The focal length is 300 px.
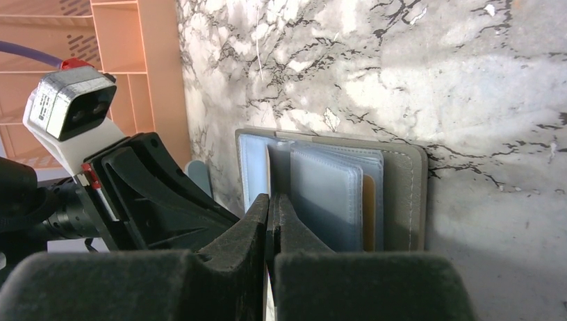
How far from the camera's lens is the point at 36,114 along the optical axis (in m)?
0.198

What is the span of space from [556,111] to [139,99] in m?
0.415

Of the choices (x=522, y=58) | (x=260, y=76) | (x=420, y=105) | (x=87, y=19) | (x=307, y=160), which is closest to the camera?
(x=522, y=58)

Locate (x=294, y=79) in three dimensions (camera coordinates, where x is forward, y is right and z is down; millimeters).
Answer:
(160, 6, -43)

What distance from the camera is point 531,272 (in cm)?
7.6

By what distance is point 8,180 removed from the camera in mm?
221

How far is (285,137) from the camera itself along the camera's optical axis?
0.575 feet

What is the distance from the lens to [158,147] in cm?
24.7

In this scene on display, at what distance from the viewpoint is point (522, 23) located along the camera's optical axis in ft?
0.228

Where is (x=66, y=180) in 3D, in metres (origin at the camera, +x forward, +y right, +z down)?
(0.259, -0.187, 0.018)

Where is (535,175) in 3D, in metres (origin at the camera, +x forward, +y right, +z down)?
(0.072, 0.061, 0.004)

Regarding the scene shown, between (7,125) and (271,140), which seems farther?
(7,125)

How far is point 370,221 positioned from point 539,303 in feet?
0.176

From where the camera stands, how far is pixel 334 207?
0.428ft

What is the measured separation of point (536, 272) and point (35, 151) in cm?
71.6

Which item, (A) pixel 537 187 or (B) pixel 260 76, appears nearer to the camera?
(A) pixel 537 187

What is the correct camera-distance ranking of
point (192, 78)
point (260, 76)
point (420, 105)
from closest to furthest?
point (420, 105), point (260, 76), point (192, 78)

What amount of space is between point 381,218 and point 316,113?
6.0 centimetres

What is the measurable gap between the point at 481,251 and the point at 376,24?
3.21 inches

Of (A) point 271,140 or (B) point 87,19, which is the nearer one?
(A) point 271,140

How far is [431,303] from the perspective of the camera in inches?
1.20

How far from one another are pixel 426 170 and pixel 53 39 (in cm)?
69.7

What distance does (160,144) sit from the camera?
251mm
